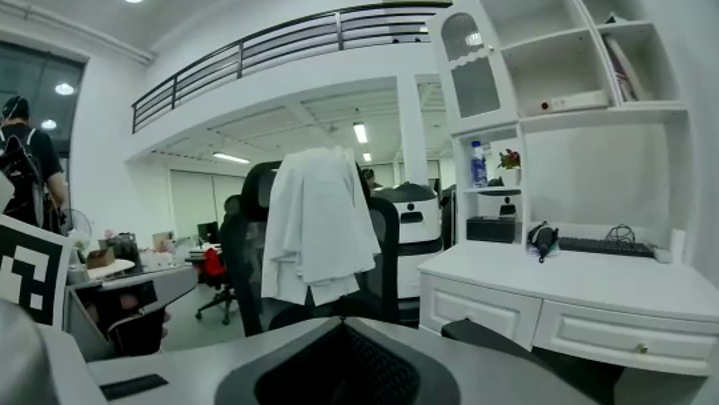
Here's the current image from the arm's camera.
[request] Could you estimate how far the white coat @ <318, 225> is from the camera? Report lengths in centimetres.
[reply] Depth: 47.9 cm.
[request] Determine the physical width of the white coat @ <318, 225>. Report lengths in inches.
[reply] Looks like 10.6 in.
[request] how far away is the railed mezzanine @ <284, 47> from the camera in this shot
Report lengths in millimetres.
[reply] About 2264 mm.
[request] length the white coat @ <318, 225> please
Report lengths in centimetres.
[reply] My estimate is 42.4 cm.
